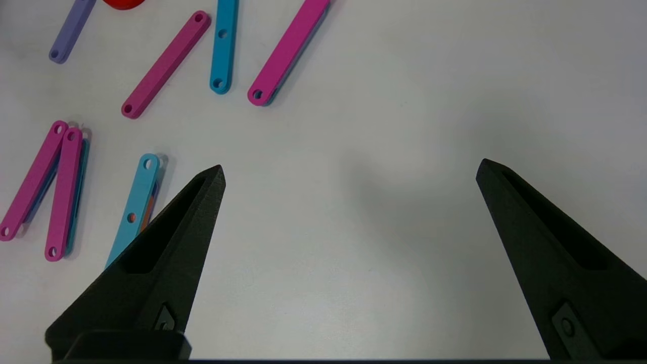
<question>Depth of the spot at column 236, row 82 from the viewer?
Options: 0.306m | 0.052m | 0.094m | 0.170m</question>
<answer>0.306m</answer>
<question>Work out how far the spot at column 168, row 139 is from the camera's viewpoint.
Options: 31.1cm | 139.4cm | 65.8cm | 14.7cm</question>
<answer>31.1cm</answer>
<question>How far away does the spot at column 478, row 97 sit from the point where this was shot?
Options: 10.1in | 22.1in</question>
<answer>10.1in</answer>
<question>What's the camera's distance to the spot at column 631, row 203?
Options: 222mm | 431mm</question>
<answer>222mm</answer>
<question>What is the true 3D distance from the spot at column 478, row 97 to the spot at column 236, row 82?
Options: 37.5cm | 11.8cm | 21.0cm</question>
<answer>21.0cm</answer>
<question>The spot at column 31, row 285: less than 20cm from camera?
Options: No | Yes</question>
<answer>No</answer>
